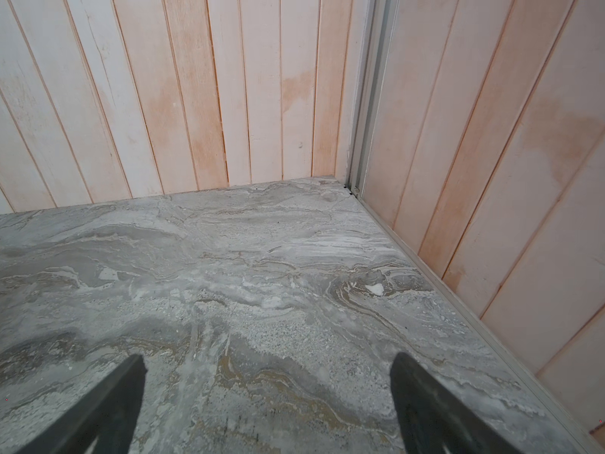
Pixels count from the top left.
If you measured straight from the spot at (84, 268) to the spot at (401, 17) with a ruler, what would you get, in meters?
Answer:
0.60 m
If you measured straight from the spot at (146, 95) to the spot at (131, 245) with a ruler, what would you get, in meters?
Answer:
0.25 m
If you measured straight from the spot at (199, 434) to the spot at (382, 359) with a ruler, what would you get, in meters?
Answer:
0.17 m
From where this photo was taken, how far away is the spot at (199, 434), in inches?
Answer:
8 in
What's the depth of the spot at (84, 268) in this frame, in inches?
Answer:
13 in
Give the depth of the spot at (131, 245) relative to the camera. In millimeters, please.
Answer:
369 mm
